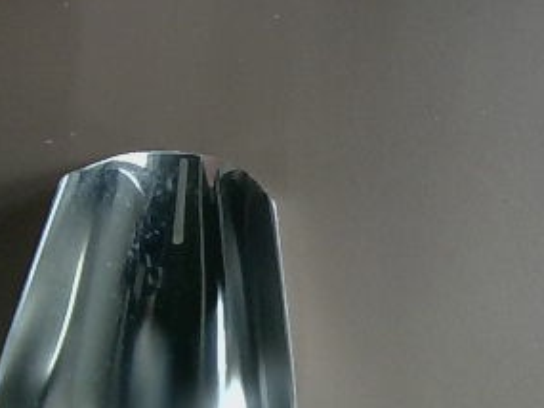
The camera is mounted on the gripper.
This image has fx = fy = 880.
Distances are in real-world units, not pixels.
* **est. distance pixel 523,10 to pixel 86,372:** 7.7 in
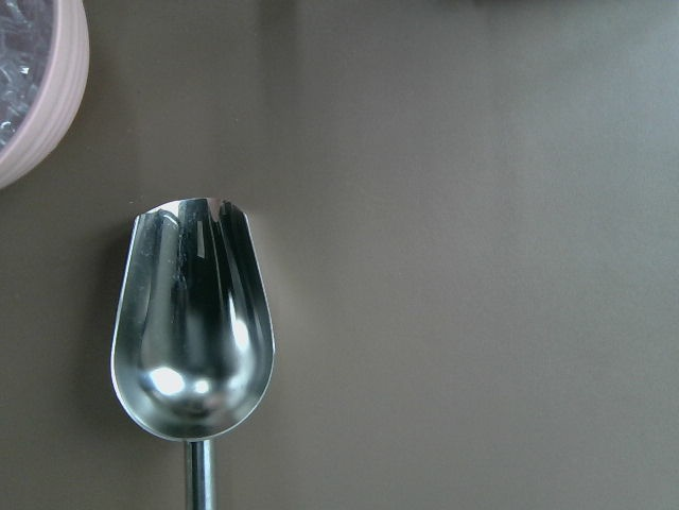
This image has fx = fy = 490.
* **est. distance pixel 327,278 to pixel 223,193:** 3.6 in
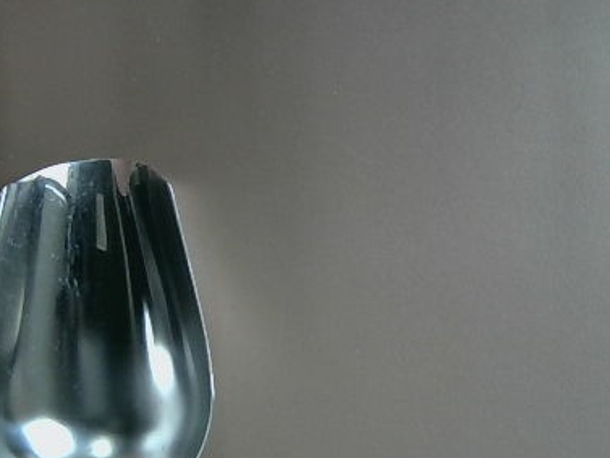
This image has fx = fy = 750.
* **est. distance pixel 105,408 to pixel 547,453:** 7.8 in
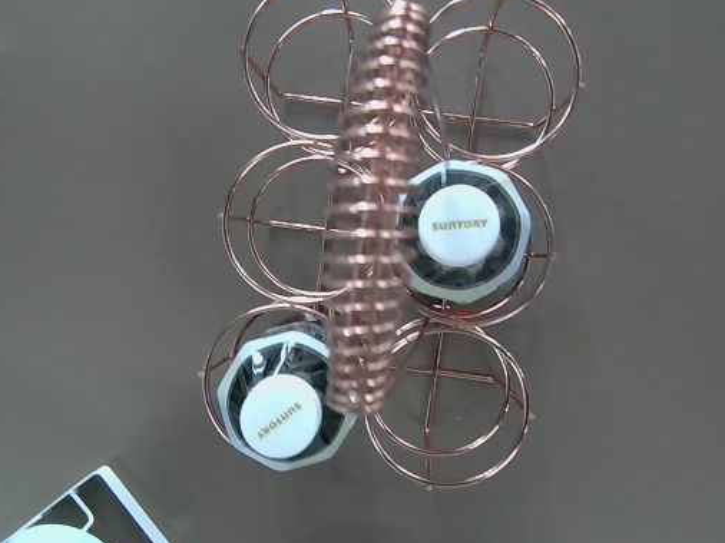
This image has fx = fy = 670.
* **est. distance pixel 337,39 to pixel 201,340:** 9.0 in
